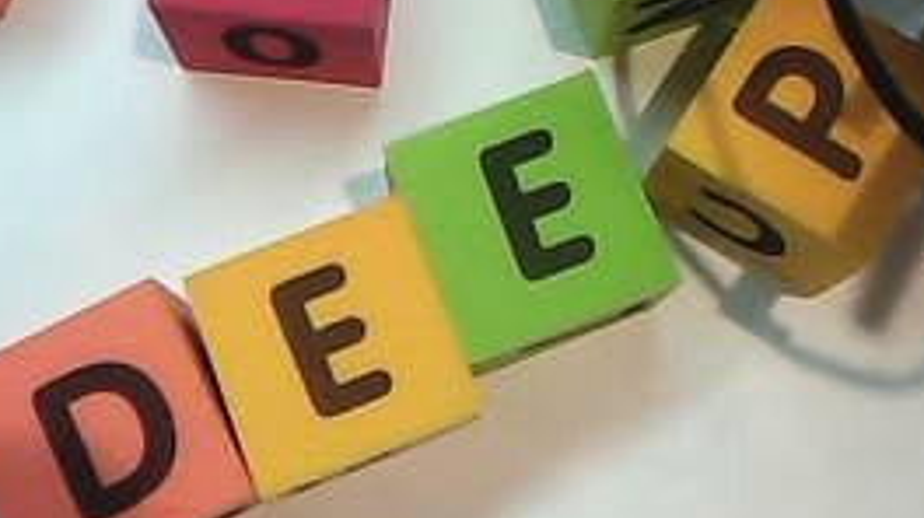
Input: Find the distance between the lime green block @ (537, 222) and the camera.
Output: 339 mm
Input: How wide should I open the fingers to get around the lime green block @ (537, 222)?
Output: 48 mm
